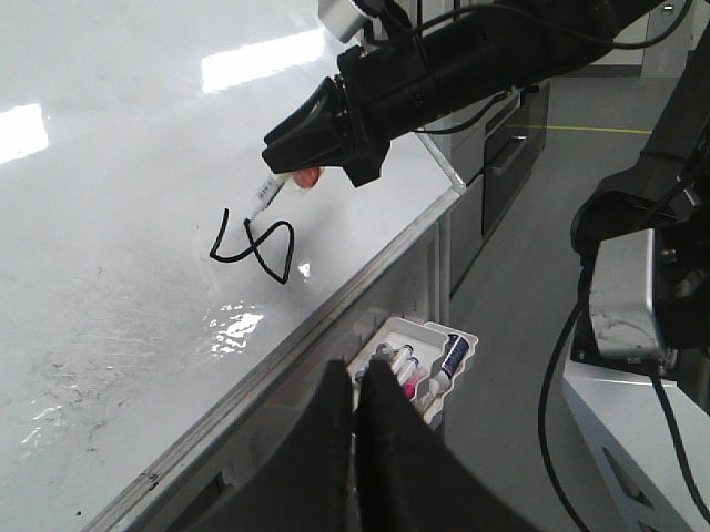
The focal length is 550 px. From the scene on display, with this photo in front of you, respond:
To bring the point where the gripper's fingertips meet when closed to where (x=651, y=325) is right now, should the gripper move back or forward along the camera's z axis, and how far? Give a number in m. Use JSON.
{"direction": "forward", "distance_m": 0.081}

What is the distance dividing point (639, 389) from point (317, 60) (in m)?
0.494

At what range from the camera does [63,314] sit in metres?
0.345

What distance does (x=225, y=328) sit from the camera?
1.370 ft

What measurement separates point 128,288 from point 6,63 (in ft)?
0.596

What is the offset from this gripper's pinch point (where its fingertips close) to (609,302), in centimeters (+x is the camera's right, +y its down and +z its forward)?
(9.6, -1.1, 9.1)

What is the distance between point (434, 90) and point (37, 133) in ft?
0.903

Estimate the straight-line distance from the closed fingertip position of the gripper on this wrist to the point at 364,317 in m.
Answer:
0.547

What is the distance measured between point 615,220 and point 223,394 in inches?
14.54

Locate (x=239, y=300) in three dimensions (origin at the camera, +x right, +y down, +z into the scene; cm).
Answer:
(-9.3, 4.6, 43.7)

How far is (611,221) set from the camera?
50.1 centimetres

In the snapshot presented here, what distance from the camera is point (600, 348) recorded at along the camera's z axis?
20.9 cm

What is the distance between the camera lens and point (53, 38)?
0.423 metres

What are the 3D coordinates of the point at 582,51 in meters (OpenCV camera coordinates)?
(0.138, -0.117, 0.336)

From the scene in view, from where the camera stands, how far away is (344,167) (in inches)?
14.39

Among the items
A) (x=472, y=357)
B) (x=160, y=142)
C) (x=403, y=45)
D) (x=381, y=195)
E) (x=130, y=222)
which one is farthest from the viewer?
(x=472, y=357)

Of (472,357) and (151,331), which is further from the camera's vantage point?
(472,357)

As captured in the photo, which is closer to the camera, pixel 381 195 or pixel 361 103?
pixel 361 103

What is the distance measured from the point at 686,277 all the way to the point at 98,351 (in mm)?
451

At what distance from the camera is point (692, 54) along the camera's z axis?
50.2cm

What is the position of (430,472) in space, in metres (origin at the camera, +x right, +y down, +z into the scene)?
(0.010, 0.030, 0.073)

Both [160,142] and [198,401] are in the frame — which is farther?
[160,142]

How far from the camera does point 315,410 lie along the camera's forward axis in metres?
0.088

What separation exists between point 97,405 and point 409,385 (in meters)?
0.370

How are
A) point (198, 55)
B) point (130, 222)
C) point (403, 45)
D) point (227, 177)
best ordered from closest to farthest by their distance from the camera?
point (403, 45) < point (130, 222) < point (227, 177) < point (198, 55)

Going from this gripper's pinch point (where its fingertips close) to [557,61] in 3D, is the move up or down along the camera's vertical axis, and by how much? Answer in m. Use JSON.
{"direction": "up", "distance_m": 0.147}

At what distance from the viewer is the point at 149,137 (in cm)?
44.7
